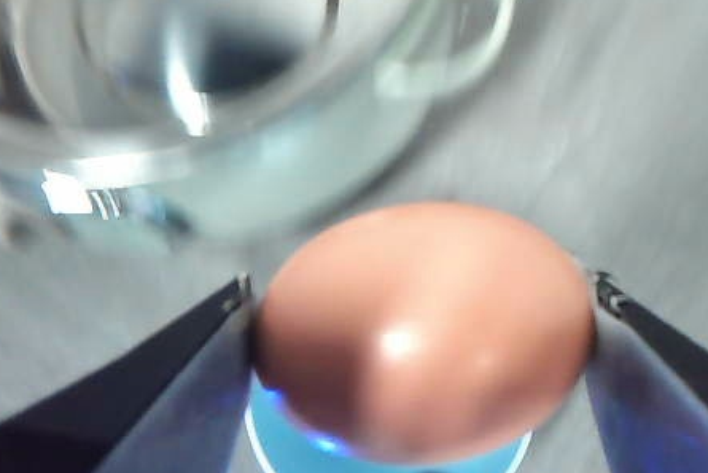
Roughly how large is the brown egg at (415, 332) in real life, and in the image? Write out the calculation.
Actual span ~ 5.6 cm
Opposite edges: (256, 332), (592, 332)
Span in the image = 592 - 256 = 336 px
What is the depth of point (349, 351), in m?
0.108
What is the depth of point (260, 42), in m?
0.363
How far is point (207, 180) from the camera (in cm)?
25.4
